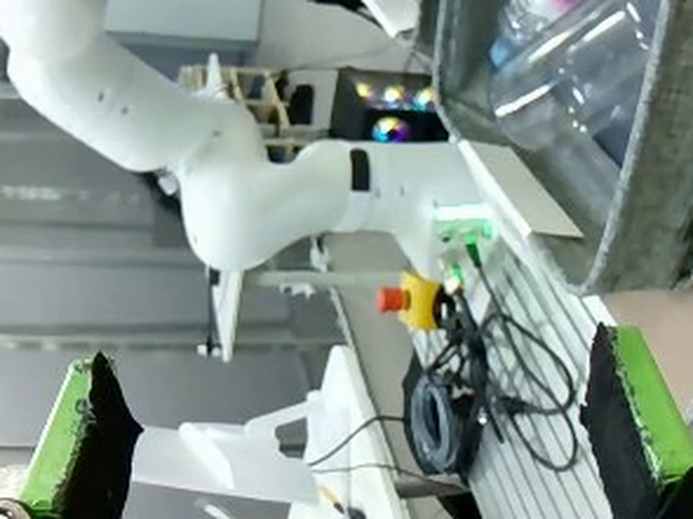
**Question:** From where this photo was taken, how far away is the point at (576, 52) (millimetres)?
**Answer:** 564

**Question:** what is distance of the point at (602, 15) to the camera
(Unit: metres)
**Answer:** 0.530

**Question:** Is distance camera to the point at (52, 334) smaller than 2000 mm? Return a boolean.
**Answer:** false

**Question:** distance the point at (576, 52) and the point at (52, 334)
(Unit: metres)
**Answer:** 3.485

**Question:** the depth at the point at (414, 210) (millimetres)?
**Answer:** 1024

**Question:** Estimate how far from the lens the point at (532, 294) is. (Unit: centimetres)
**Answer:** 96.5

